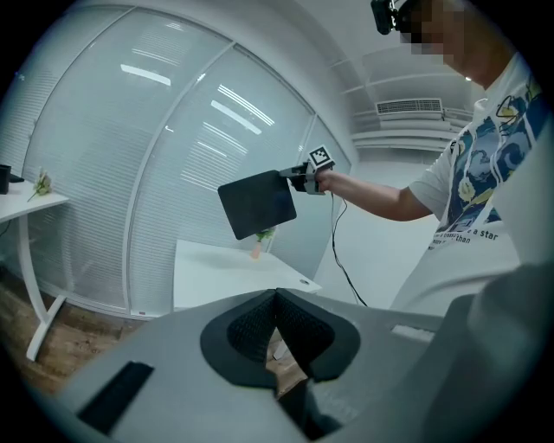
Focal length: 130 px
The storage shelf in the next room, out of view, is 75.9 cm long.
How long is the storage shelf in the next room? 75.9 cm
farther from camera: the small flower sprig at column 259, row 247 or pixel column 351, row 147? pixel column 351, row 147
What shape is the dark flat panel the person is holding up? Rectangular
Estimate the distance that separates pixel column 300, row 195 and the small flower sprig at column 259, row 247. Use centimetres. 74.9 cm
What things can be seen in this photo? A person holding up a dark flat panel, white tables, small plants, frosted glass walls with blinds, a ceiling vent and a black gripper.
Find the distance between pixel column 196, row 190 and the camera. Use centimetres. 78.8 cm
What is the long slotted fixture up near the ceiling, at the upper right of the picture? An air vent
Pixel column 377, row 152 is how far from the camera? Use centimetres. 200.2 cm
